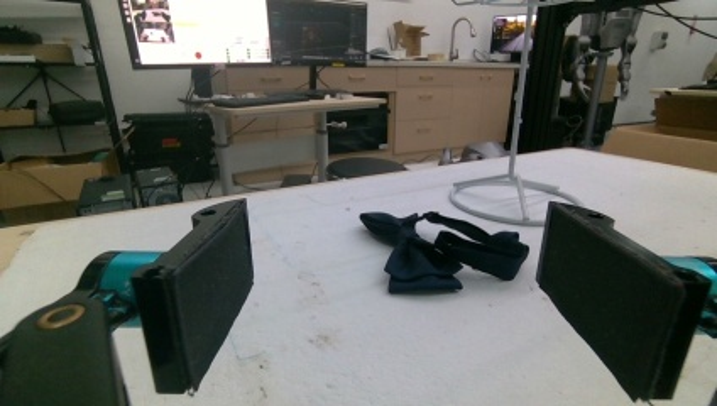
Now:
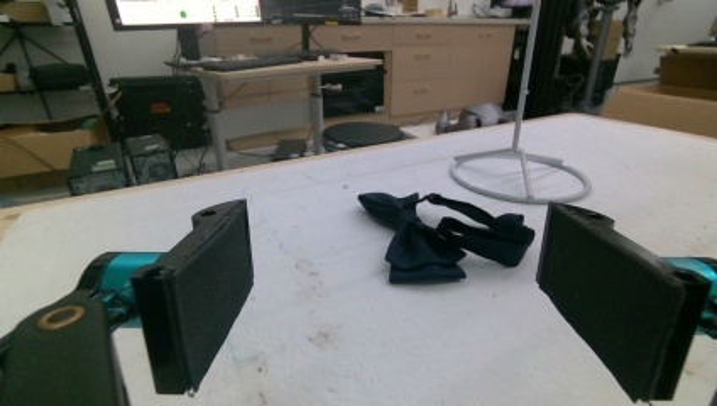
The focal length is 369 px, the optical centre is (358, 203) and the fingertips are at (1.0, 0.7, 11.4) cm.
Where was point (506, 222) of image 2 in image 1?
[502, 238]
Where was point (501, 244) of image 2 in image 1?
[497, 257]
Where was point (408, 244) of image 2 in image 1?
[407, 257]
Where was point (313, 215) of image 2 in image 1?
[316, 233]
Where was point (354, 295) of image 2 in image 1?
[354, 303]
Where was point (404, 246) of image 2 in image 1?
[403, 259]
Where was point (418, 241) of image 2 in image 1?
[417, 254]
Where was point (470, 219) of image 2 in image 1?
[468, 237]
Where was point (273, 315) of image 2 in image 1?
[275, 319]
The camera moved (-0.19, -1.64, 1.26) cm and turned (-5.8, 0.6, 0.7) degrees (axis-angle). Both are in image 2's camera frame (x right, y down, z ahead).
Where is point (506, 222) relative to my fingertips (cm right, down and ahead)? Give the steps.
Same point in image 1: (502, 238)
Lens distortion: small
Without the rotation = (502, 238) rotated by (5.8, -0.6, -0.7) degrees = (497, 199)
Shift in y = 199 - 222 = -23 px
Pixels from centre = 199 - 203 = -4 px
Depth = (focal length * move down - pixels from centre * move ahead) / shift = (369 * (-1.64) - (-4) * 1.26) / (-23) = (-605.16 - (-5.04)) / (-23) = -600.12 / (-23) = 26.1 cm
Right of the camera = (x - centre x) * depth / focal length = (506 - 358) * 26.1 / 369 = 10.5 cm
Down from the camera = (y - centre y) * depth / focal length = (222 - 203) * 26.1 / 369 = 1.3 cm
Offset = (right, down, depth) - fingertips = (10.5, 1.3, 26.1) - (1.0, 0.7, 11.4) = (9.5, 0.6, 14.7) cm
Would closing now pinch that exact spot? no
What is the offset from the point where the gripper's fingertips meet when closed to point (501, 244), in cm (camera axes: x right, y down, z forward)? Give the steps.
Same point in image 1: (497, 257)
Lens distortion: small
Without the rotation = (497, 257) rotated by (5.8, -0.6, -0.7) degrees = (492, 217)
Shift in y = 217 - 244 = -27 px
Pixels from centre = 217 - 203 = 14 px
Depth = (focal length * move down - pixels from centre * move ahead) / shift = (369 * (-1.64) - 14 * 1.26) / (-27) = (-605.16 - 17.64) / (-27) = -622.8 / (-27) = 23.1 cm
Right of the camera = (x - centre x) * depth / focal length = (501 - 358) * 23.1 / 369 = 9.0 cm
Down from the camera = (y - centre y) * depth / focal length = (244 - 203) * 23.1 / 369 = 2.6 cm
Offset = (right, down, depth) - fingertips = (9.0, 2.6, 23.1) - (1.0, 0.7, 11.4) = (8.0, 1.9, 11.7) cm
Would closing now pinch that exact spot? no
